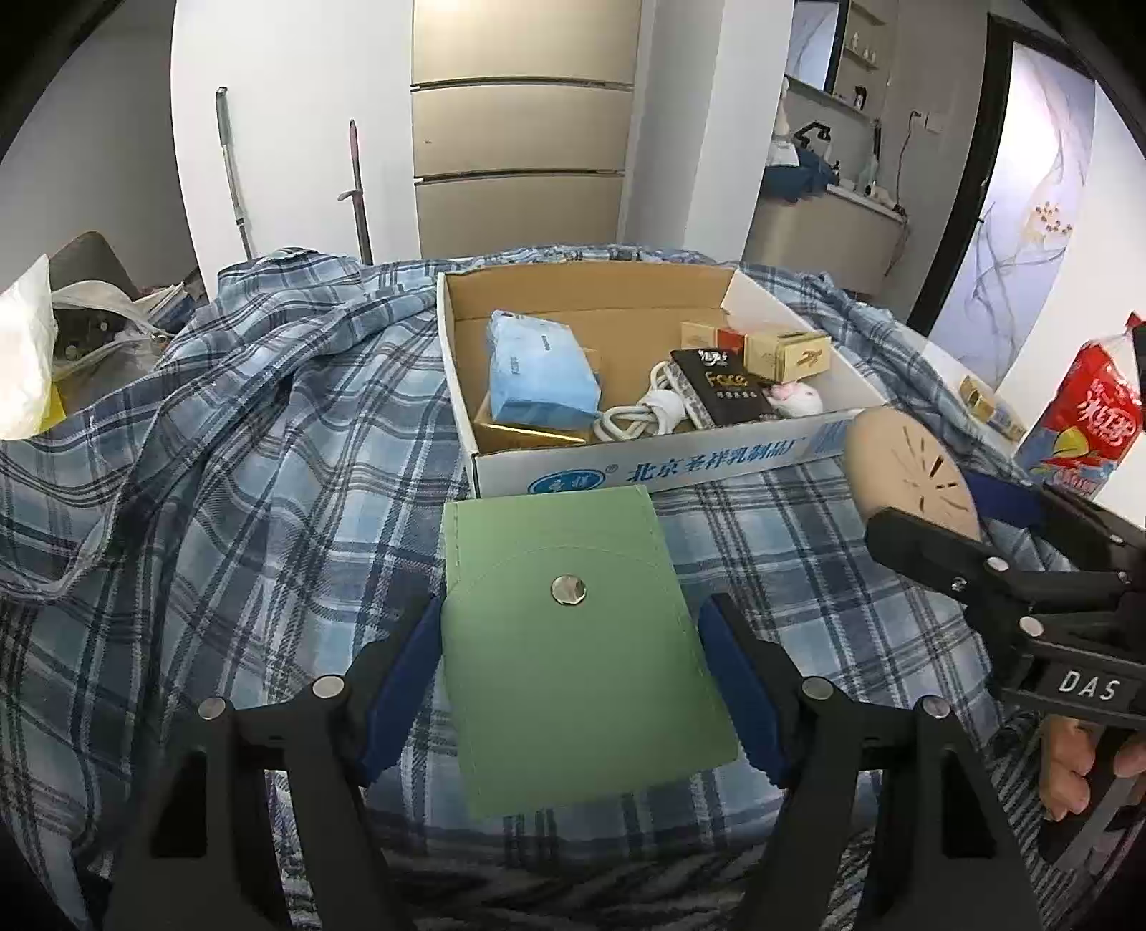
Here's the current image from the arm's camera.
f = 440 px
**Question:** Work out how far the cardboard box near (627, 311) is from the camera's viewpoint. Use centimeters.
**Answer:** Maybe 32.1 centimeters.

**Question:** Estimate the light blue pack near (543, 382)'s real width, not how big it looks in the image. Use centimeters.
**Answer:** Around 4.4 centimeters across.

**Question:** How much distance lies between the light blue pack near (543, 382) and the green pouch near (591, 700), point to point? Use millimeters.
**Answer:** My estimate is 117 millimeters.

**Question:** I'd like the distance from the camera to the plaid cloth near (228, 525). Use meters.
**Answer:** Approximately 0.167 meters.

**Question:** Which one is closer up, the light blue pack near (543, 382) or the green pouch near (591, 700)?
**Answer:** The green pouch, by the look of it.

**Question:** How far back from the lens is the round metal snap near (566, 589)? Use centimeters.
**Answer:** Estimated at 12.2 centimeters.

